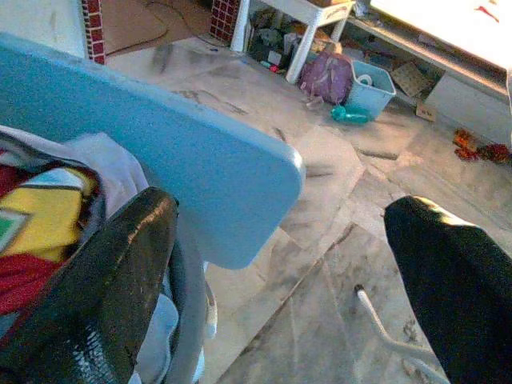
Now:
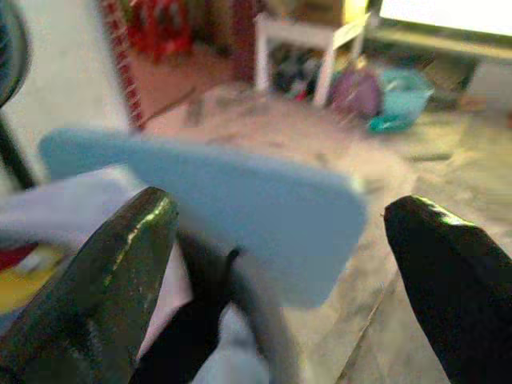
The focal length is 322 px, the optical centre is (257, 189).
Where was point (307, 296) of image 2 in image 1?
[234, 256]
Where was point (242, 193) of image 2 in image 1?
[189, 146]
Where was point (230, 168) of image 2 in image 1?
[181, 118]
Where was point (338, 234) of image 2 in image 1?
[273, 202]
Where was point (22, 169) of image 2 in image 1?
out of view
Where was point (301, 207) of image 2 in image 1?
[243, 171]
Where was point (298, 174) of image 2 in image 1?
[246, 138]
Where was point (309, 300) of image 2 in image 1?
[235, 260]
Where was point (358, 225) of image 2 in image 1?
[292, 197]
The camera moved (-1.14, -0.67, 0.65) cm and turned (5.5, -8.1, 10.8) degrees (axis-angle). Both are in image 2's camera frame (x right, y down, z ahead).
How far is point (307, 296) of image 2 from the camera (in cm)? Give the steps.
Match in image 1: (234, 256)
Lens distortion: small
Without the rotation = (234, 256) rotated by (-5.5, 8.1, -10.8) degrees = (296, 288)
Disparity in x = 296 - 307 = -11 px
Pixels from centre = 296 - 257 = 39 px
Depth = (focal length · move right - pixels from centre · move ahead) / disparity = (322 · (-1.14) - 39 · 0.65) / (-11) = (-367.08 - 25.35) / (-11) = -392.43 / (-11) = 35.7 cm
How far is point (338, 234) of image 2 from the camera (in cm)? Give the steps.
Match in image 1: (273, 202)
Lens distortion: small
Without the rotation = (273, 202) rotated by (-5.5, 8.1, -10.8) degrees = (325, 226)
Disparity in x = 325 - 338 = -13 px
Pixels from centre = 325 - 257 = 68 px
Depth = (focal length · move right - pixels from centre · move ahead) / disparity = (322 · (-1.14) - 68 · 0.65) / (-13) = (-367.08 - 44.2) / (-13) = -411.28 / (-13) = 31.6 cm
